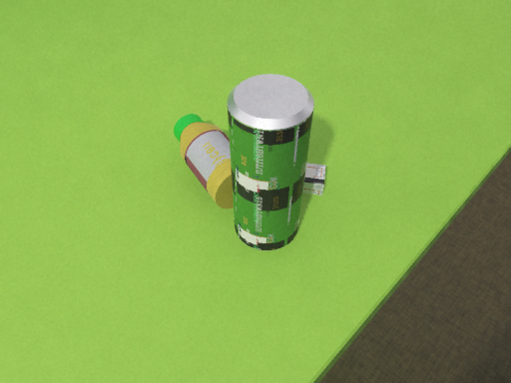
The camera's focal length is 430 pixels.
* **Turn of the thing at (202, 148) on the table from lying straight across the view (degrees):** 57
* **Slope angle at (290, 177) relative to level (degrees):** 90
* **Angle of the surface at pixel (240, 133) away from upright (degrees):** 0
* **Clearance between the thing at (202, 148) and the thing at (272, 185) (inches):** 0.2
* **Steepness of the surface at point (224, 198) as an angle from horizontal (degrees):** 90
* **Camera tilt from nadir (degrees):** 41
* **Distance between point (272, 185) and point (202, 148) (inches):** 4.1
